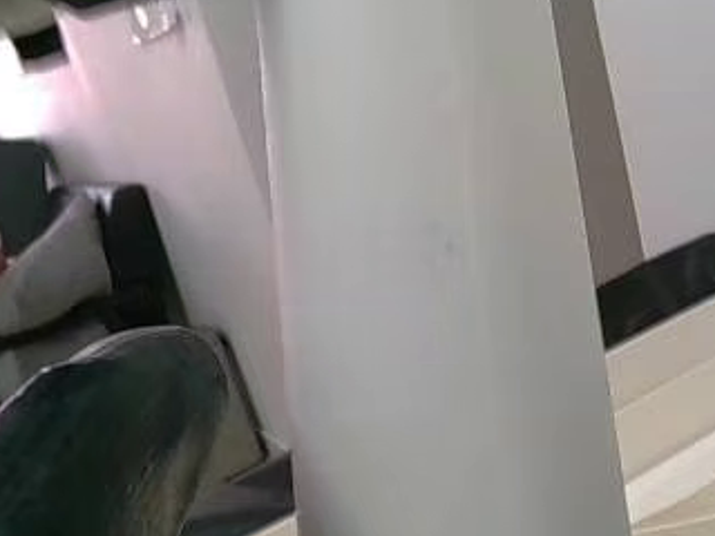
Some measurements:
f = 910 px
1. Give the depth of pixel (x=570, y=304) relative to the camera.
Around 9.1 cm.
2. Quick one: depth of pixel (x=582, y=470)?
I'd estimate 8.5 cm.
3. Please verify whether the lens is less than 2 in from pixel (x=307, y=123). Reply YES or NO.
NO
